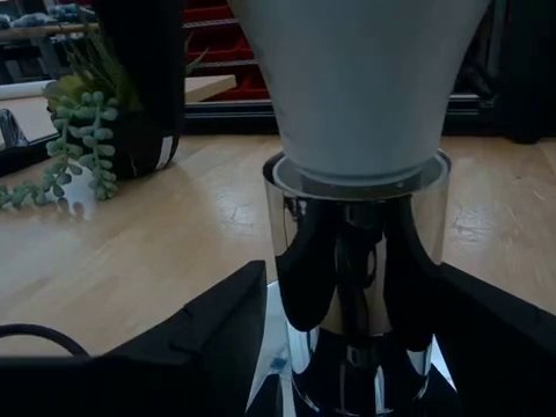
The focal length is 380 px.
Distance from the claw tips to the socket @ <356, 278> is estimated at 0.030m.
